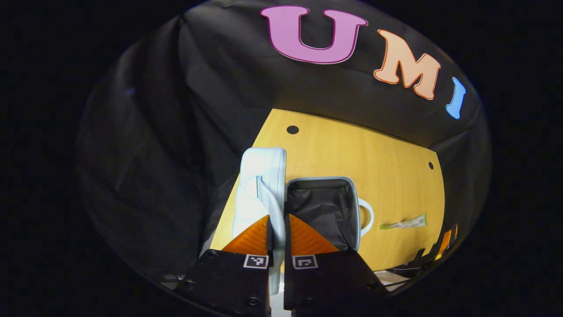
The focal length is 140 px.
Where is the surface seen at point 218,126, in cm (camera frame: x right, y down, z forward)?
(-38.2, -24.0, 77.8)

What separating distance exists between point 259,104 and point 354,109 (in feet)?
1.505

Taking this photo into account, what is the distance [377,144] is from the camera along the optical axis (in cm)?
54.5

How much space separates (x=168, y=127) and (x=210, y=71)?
1.104 ft

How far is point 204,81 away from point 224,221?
675 mm

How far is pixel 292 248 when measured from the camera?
8.0cm

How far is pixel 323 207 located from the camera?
406mm

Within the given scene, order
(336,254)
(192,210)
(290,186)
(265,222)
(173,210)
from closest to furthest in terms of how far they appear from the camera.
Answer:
(336,254)
(265,222)
(290,186)
(173,210)
(192,210)

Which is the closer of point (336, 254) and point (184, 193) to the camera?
point (336, 254)

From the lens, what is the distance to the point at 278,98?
0.598 metres

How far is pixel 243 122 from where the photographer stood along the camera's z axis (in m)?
0.808

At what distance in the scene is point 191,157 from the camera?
637 millimetres

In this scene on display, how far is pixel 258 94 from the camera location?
59.8cm

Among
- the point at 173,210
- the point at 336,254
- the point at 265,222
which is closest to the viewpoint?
the point at 336,254

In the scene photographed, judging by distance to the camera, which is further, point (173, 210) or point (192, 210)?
point (192, 210)

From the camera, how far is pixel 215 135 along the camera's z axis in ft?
2.578

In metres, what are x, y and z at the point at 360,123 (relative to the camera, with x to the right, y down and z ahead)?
(0.371, -0.200, 0.563)

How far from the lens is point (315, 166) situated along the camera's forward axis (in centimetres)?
50.2

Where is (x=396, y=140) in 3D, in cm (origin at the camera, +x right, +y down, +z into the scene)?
(61.4, -12.4, 55.3)

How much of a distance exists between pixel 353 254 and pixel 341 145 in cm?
54.8

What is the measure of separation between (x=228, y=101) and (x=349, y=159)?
2.164 feet

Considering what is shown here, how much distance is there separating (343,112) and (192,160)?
79.6cm

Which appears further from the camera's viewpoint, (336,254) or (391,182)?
(391,182)
